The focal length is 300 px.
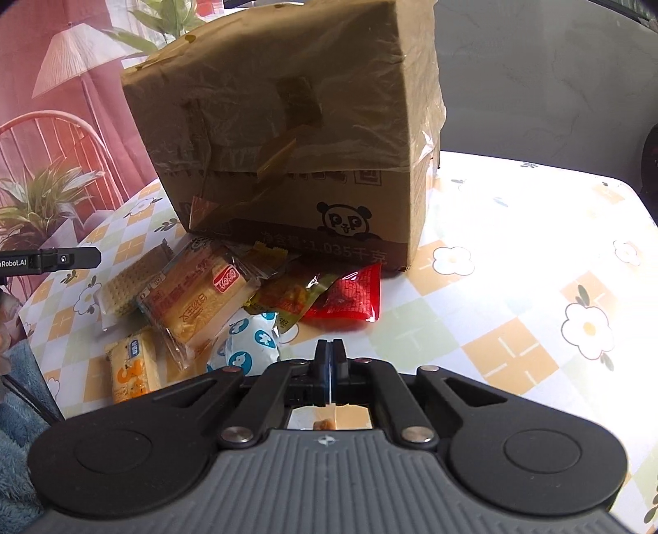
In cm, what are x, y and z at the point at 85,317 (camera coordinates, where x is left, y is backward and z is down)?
(30.4, -29.7, 5.8)

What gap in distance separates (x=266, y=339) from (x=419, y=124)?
7.17 inches

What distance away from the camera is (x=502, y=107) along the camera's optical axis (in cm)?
111.9

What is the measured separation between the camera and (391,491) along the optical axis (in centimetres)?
4.1

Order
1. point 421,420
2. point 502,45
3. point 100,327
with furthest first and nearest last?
point 502,45, point 100,327, point 421,420

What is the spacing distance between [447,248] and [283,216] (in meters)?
0.155

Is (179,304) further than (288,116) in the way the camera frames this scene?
Yes

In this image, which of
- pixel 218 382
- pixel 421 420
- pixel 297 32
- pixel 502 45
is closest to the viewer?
pixel 421 420

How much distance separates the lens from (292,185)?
0.242m

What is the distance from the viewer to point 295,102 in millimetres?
183

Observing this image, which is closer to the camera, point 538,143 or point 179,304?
point 179,304

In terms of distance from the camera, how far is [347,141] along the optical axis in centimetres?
19.0

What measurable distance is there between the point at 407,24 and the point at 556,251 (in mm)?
246

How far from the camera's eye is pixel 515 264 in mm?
242

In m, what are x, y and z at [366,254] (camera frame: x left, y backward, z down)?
(-0.034, -0.260, -0.015)

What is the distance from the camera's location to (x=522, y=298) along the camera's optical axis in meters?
0.215

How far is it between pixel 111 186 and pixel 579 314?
787mm

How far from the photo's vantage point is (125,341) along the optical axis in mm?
220

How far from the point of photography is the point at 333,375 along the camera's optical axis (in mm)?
100

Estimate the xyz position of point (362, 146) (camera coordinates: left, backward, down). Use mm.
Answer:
(-24, -190, -82)

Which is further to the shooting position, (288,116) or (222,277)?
(222,277)

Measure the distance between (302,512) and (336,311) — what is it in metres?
0.198

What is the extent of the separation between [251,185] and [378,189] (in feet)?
0.343
